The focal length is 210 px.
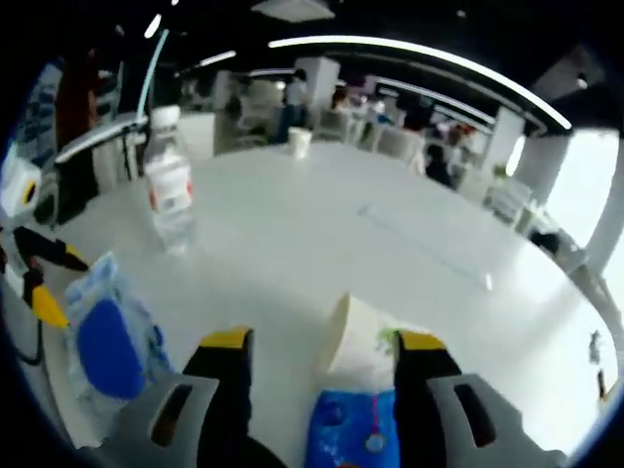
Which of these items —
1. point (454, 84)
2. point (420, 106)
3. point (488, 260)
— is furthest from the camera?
point (454, 84)

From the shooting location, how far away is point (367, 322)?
13.5cm

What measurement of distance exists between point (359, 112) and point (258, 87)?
77.58 inches

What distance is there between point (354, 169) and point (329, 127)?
2246 millimetres

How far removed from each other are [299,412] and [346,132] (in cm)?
283.4

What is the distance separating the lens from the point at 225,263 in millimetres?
239

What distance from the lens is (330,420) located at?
0.112m

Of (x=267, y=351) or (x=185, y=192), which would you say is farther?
(x=185, y=192)

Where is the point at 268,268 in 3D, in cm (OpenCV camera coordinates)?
(-5.2, 4.0, 24.5)

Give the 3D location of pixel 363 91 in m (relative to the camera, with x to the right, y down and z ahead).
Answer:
(0.749, -2.148, 2.587)

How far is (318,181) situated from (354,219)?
6.61 inches

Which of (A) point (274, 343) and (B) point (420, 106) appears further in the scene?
(B) point (420, 106)

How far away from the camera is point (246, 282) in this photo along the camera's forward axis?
0.731ft

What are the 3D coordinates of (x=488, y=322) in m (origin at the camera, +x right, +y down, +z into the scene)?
(0.262, 0.131, 0.211)

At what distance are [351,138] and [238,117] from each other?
6.977 ft

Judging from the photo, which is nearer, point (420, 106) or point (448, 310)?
point (448, 310)

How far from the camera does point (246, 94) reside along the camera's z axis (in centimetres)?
318.2

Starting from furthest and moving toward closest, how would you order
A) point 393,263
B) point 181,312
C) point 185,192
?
1. point 393,263
2. point 185,192
3. point 181,312

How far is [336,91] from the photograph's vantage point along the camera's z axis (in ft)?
7.680

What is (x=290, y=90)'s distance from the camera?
2748 millimetres

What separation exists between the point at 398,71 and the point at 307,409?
17.050 ft

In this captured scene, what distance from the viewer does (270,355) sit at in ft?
0.526

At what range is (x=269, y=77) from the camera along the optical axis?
3.370 metres
